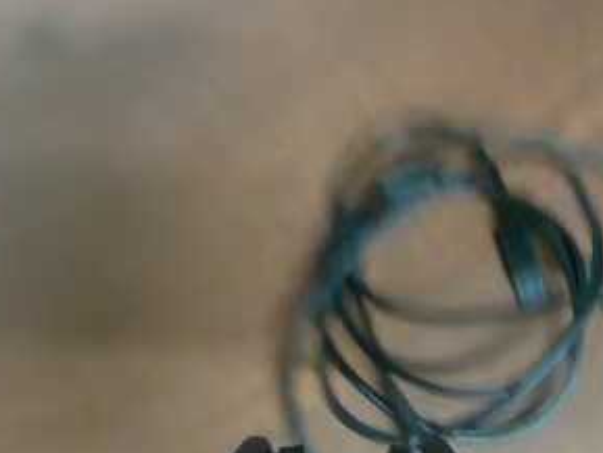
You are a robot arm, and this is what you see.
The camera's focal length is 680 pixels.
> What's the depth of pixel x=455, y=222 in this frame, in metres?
0.331 metres
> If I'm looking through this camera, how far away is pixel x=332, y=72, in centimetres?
36.3 centimetres
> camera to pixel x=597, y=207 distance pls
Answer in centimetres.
33.1 centimetres
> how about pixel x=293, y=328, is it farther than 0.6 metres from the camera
Nope
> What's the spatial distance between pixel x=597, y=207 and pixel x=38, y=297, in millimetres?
274 millimetres
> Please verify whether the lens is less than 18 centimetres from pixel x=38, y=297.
Nope
